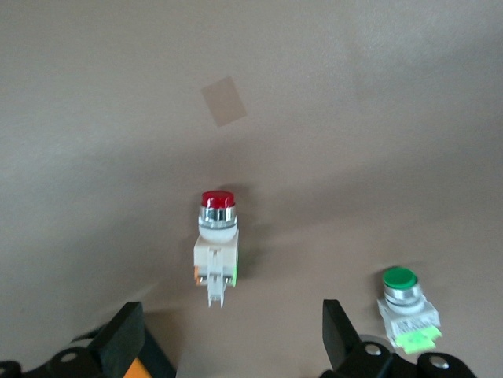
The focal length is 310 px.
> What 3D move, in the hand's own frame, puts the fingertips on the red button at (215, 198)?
left: 1.7cm / up: 5.3cm / forward: 5.8cm
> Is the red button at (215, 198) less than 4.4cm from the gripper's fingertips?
no
